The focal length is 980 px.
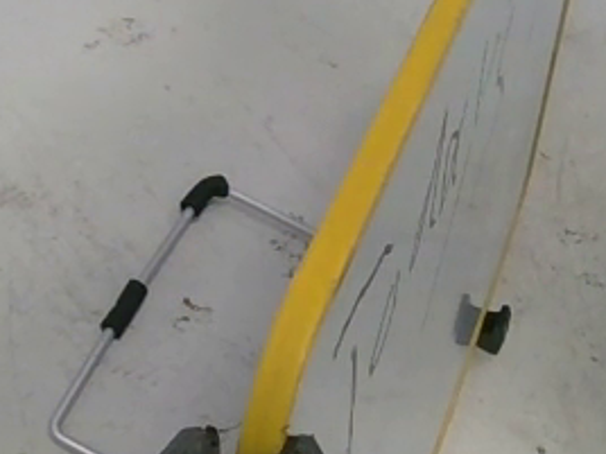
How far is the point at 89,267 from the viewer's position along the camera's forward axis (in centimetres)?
44.0

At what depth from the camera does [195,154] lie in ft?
1.625

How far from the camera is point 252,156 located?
1.670 feet

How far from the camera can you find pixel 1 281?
1.377 feet

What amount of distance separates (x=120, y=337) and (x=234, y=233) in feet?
0.274

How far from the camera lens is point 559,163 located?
0.598m

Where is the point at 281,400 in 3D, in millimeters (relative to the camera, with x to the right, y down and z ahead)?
(-3, 25, 137)

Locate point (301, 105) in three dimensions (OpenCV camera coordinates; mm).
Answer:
(-1, -65, 542)

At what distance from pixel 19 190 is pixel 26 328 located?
0.227 feet

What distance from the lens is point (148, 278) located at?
0.448m

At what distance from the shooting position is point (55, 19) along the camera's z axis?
50.8 cm

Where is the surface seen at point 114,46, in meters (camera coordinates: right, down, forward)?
(-0.097, -0.091, 0.513)

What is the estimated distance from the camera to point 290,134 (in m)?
0.527

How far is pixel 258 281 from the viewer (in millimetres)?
471
